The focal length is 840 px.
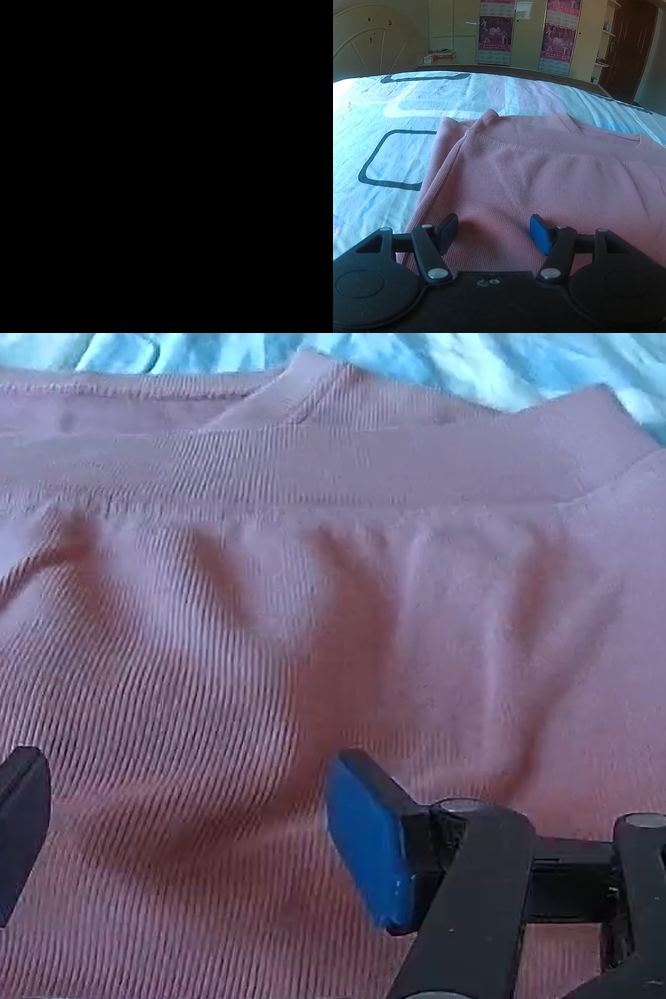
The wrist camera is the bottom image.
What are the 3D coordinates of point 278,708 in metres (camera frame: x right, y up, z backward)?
(-0.013, -0.011, -0.211)

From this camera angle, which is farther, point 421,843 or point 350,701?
point 350,701

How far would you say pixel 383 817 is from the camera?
105 mm

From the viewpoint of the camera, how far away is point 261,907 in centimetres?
18.0

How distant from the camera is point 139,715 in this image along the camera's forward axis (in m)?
0.207

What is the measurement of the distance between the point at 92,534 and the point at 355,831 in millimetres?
162

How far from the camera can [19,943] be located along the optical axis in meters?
0.172

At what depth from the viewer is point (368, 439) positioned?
29.6 cm

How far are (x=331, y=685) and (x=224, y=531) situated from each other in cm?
6.9

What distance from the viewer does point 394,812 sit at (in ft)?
0.338

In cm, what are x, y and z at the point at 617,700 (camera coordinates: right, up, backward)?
(7.8, -1.0, -22.4)

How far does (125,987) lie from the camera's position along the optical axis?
0.168 m

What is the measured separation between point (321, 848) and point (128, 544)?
4.36 inches

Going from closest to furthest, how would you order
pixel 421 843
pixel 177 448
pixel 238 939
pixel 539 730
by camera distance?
pixel 421 843
pixel 238 939
pixel 539 730
pixel 177 448

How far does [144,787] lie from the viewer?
0.635 ft

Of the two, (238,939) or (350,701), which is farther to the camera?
(350,701)

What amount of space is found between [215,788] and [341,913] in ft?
0.137

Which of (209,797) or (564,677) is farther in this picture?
(564,677)

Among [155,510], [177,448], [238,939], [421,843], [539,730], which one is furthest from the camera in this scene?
[177,448]

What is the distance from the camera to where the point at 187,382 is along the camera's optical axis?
32.3 cm

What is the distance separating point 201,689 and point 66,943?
0.238ft

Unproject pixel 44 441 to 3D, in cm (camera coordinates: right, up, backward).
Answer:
(-10.6, 8.2, -29.5)

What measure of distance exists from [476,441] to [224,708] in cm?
14.7
